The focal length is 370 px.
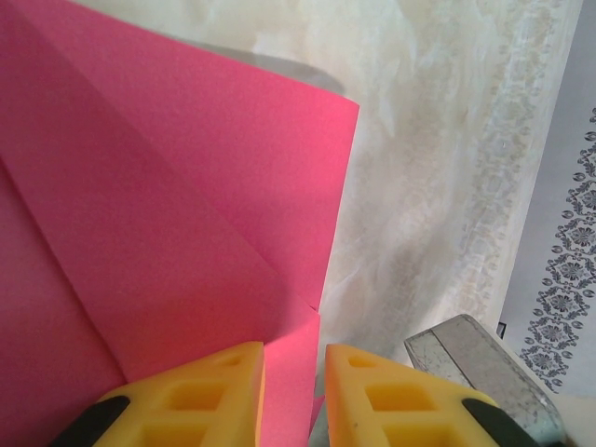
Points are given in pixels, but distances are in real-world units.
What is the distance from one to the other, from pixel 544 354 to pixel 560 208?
0.882 ft

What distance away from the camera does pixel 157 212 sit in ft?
0.208

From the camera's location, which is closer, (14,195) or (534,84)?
(14,195)

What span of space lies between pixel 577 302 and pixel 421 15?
66.0cm

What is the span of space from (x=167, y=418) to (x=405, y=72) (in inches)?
4.86

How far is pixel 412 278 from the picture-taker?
0.612 feet

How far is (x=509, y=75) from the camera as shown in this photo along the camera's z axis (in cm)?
24.1

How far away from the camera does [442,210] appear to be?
0.198 meters

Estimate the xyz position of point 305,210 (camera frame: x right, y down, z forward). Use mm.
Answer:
(4, -4, 97)

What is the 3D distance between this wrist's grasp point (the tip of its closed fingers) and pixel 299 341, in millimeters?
12

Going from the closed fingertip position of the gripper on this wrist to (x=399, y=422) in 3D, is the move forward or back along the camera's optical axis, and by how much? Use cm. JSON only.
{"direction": "back", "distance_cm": 3.6}

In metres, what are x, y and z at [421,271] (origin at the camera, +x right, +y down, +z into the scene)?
(0.069, 0.024, 0.196)

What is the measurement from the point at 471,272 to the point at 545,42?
20.5cm

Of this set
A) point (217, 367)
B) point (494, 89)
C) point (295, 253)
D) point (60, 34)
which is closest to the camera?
point (60, 34)

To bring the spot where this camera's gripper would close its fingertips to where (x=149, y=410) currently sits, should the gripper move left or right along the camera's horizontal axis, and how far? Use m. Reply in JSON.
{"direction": "left", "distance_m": 0.024}

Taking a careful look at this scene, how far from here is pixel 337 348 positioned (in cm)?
8.5

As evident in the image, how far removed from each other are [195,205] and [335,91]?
0.173 feet

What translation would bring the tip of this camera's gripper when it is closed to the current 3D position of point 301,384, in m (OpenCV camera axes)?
(0.002, 0.015, 0.020)

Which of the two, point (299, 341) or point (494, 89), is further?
point (494, 89)

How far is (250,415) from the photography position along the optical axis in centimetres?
7.2

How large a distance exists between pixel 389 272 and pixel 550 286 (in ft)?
1.971

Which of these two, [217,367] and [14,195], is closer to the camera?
[14,195]

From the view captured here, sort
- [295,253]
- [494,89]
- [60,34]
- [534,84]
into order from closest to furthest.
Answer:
1. [60,34]
2. [295,253]
3. [494,89]
4. [534,84]

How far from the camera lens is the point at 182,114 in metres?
0.062

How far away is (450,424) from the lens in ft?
0.186

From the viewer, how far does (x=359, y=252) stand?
13.3 centimetres

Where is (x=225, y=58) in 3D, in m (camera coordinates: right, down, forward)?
(-0.012, -0.030, 0.065)
